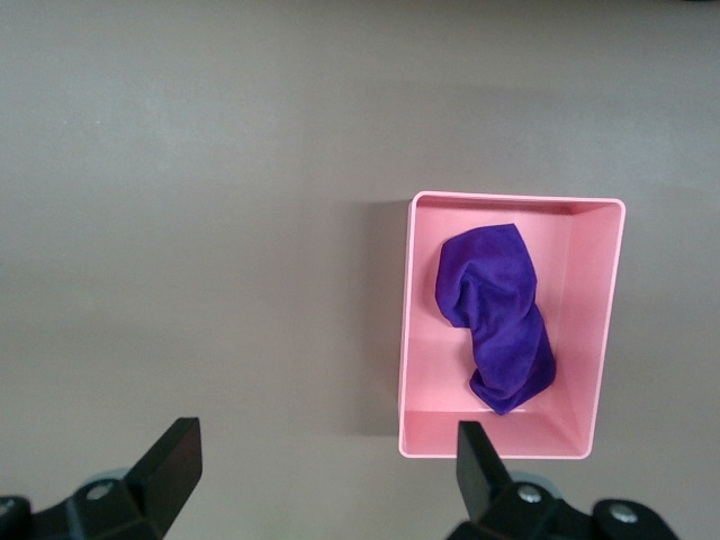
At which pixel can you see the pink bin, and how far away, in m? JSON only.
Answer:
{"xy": [405, 326], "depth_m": 0.514}

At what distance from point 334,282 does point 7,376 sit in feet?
1.56

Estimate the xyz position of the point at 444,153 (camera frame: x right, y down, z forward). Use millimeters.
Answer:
(107, -154, 567)

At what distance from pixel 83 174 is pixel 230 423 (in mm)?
389

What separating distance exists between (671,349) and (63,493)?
912 millimetres

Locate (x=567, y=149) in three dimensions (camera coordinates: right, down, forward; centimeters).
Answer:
(27.0, -16.2, 57.0)

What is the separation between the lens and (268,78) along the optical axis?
1.787 feet

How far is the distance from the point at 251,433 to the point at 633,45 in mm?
732

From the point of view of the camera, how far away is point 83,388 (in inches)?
23.96

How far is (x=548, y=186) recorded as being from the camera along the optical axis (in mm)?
578

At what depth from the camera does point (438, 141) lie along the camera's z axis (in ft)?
1.85

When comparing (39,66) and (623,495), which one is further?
(623,495)

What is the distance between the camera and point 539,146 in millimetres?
568

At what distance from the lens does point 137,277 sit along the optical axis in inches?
22.97

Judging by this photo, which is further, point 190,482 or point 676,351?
point 676,351

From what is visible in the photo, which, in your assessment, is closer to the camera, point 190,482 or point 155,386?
point 190,482

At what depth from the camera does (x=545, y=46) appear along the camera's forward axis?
547mm

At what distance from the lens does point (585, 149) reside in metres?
0.57

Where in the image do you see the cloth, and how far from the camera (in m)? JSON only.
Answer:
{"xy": [495, 316], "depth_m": 0.579}
